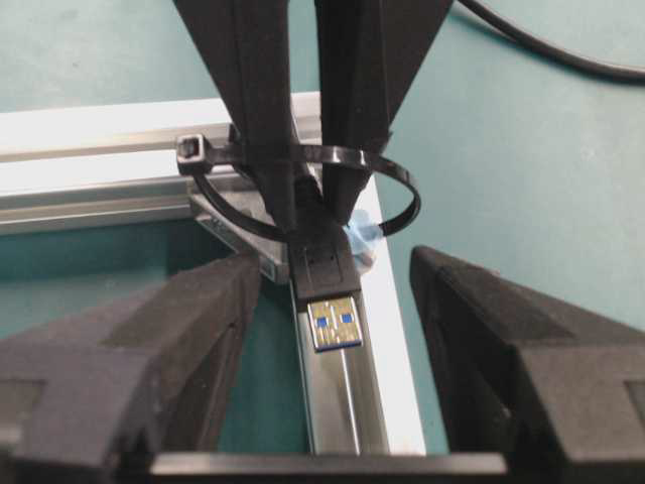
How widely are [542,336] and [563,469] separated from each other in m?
0.026

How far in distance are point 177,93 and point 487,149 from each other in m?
0.121

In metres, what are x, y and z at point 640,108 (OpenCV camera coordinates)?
(0.134, -0.053, 0.261)

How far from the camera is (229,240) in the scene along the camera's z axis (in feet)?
0.687

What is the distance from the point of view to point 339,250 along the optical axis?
171mm

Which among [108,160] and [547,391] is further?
[108,160]

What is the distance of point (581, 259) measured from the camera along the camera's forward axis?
0.230 metres

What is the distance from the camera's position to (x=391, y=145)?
0.803 ft

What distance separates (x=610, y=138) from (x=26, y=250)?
222mm

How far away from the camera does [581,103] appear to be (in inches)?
10.21

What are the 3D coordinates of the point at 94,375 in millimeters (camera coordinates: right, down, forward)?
(-30, 19, 89)

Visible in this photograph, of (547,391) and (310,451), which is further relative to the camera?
(310,451)

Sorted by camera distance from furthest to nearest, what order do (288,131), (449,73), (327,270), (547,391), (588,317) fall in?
1. (449,73)
2. (327,270)
3. (288,131)
4. (588,317)
5. (547,391)

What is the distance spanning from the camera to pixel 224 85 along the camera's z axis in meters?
0.128

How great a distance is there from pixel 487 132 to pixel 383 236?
0.267 ft

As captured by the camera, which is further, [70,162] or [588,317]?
[70,162]

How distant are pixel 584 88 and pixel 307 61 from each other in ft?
0.374

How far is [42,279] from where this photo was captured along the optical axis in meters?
0.212

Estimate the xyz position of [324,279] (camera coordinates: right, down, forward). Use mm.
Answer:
(3, 11, 167)

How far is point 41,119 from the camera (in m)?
0.201

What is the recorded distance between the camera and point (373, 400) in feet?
0.580

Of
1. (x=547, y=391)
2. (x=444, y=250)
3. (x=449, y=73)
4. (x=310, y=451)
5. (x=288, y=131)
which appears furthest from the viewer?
(x=449, y=73)

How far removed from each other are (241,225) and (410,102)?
11.6 cm
